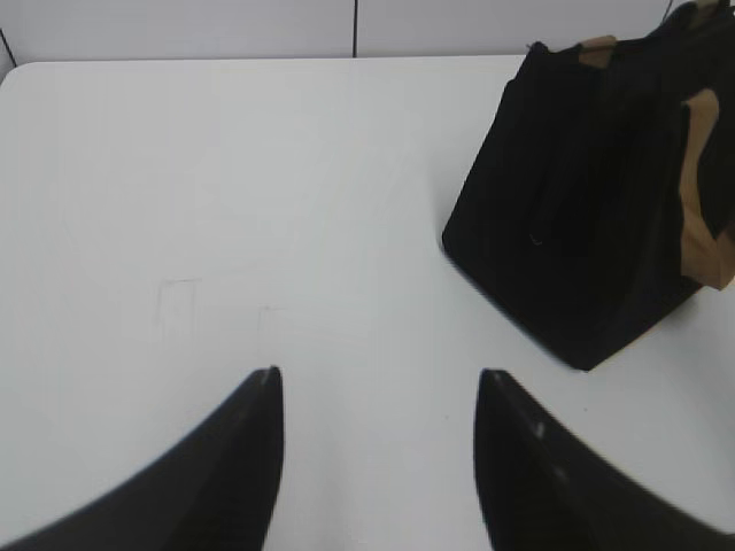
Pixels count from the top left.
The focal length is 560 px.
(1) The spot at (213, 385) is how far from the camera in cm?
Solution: Approx. 40.1 cm
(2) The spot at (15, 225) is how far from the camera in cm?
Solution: Approx. 50.6 cm
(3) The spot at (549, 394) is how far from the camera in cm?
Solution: Approx. 40.0 cm
